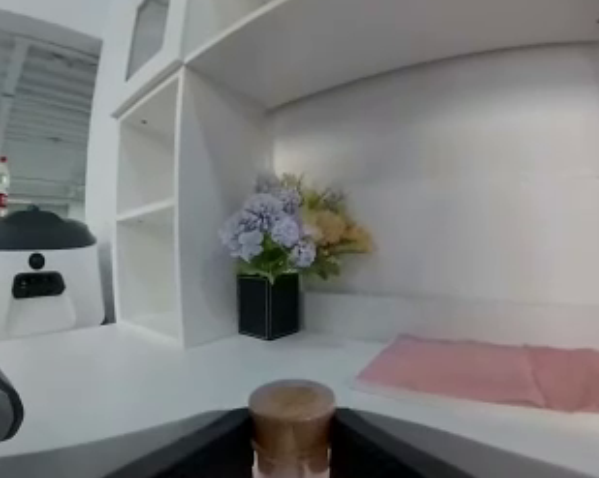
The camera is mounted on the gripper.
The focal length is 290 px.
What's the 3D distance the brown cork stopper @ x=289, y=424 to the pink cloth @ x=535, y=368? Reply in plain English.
The vector from the brown cork stopper @ x=289, y=424 to the pink cloth @ x=535, y=368 has a length of 36.6 centimetres.
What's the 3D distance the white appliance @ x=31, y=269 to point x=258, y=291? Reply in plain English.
The vector from the white appliance @ x=31, y=269 to point x=258, y=291 has a length of 78.6 centimetres.
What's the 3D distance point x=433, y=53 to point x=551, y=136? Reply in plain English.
The vector from point x=433, y=53 to point x=551, y=136 has a length of 24.2 centimetres.
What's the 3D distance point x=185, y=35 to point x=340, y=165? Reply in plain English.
The vector from point x=185, y=35 to point x=340, y=165 has a length of 38.7 centimetres.
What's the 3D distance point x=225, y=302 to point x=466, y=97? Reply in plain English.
The vector from point x=225, y=302 to point x=466, y=97 has a length of 57.1 centimetres.
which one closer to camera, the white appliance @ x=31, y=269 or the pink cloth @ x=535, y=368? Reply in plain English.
Looking at the white appliance @ x=31, y=269 and the pink cloth @ x=535, y=368, the camera sits closer to the pink cloth.
